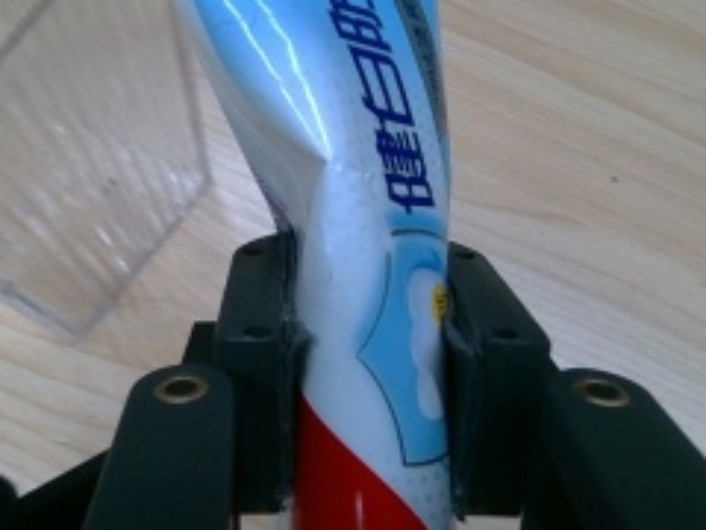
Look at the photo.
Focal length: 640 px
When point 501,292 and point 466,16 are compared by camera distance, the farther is point 466,16.
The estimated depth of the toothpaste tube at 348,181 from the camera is nine centimetres.
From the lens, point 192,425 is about seven centimetres away.
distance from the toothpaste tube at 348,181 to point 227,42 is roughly three centimetres
